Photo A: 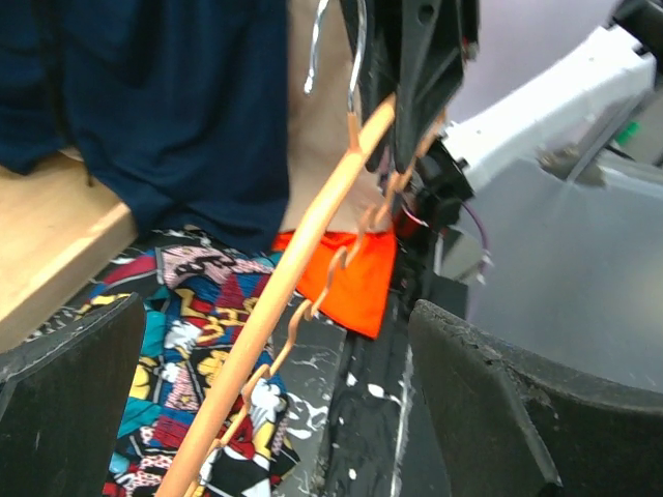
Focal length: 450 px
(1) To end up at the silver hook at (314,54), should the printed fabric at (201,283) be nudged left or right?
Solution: Right
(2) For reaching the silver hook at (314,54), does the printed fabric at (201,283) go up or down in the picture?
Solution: Up
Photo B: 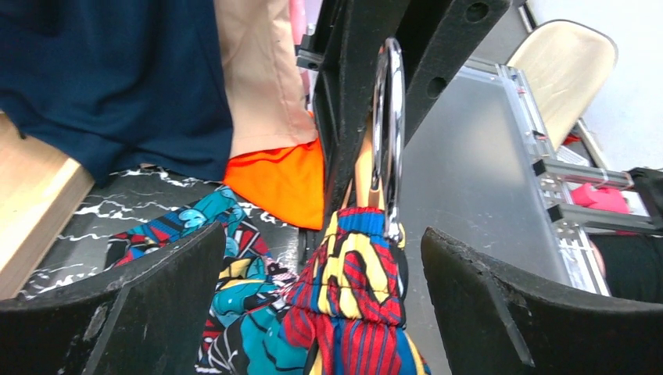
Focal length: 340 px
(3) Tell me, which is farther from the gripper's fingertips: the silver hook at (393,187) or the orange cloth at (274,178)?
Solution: The orange cloth
